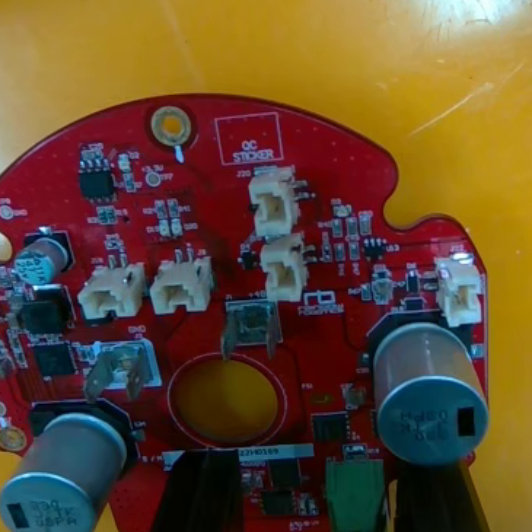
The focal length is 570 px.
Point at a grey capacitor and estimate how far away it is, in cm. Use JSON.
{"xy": [66, 481], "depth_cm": 8.8}
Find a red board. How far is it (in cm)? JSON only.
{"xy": [322, 343], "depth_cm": 9.7}
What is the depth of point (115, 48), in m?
0.10
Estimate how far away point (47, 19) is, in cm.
9.9
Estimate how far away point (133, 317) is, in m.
0.10
